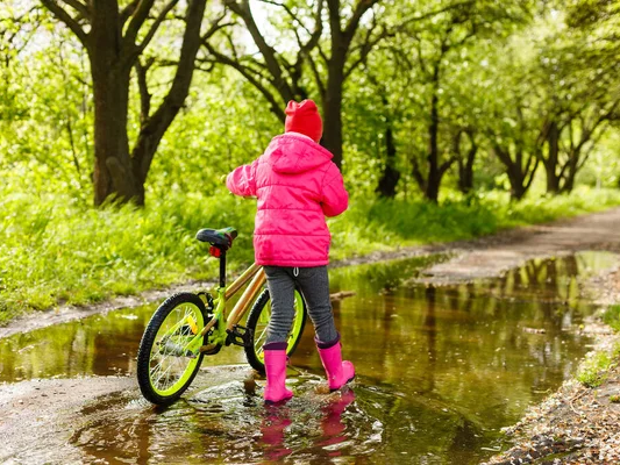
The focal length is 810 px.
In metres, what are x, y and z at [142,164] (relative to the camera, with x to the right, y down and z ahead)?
(-2.80, -1.14, 13.49)

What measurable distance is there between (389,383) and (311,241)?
4.57 ft

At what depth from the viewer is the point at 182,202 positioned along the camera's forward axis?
13.6 metres

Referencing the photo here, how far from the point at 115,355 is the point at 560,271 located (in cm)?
942

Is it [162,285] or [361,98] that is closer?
[162,285]

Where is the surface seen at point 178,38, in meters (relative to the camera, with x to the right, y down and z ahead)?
(-3.39, -4.99, 20.81)

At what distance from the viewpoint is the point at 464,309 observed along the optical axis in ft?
31.0

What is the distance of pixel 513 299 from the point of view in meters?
10.5

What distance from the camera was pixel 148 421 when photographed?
476 cm

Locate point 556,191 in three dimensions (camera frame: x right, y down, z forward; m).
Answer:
(11.77, -1.97, 38.83)

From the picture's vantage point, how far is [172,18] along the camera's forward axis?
1695 centimetres

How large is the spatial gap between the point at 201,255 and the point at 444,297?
375 centimetres

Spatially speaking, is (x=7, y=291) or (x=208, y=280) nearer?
(x=7, y=291)

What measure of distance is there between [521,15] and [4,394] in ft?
53.9

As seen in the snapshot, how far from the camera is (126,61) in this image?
1259cm

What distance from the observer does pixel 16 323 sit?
7.56 meters

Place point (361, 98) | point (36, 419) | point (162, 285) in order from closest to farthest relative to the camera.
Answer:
point (36, 419) → point (162, 285) → point (361, 98)

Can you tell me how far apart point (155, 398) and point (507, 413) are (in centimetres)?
225

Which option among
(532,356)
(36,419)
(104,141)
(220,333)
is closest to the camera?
(36,419)

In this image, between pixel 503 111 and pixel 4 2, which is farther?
pixel 503 111

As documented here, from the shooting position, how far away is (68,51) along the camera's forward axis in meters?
17.0

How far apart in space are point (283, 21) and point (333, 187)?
52.2 feet

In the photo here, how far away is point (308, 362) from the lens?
6509 millimetres
